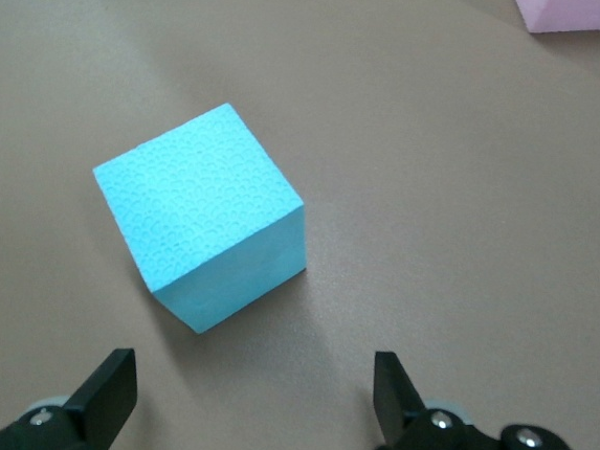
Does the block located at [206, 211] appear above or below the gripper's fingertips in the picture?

Above

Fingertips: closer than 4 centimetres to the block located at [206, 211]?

No

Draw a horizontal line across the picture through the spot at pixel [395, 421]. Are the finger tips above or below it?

Above

